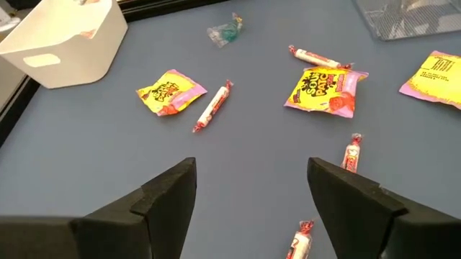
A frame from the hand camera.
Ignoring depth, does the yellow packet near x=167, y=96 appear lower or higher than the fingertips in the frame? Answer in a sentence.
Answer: The yellow packet near x=167, y=96 is higher in the frame.
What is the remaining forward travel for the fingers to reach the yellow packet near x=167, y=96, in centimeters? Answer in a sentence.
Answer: Looking down the gripper's axis, the fingertips are behind the yellow packet near x=167, y=96 by 22.1 centimeters.
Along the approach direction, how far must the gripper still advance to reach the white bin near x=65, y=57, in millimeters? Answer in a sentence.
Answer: Along the tool axis, the white bin near x=65, y=57 sits beyond the tool tip by 269 millimeters.
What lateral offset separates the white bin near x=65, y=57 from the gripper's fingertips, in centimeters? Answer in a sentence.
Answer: Centering the tool tip on the white bin near x=65, y=57 calls for a sideways translation of 26.4 centimeters left.
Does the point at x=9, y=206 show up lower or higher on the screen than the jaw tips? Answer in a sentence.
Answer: The point at x=9, y=206 is lower in the frame.
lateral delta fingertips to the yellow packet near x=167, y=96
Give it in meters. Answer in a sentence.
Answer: Centering the tool tip on the yellow packet near x=167, y=96 calls for a sideways translation of 0.100 meters left.
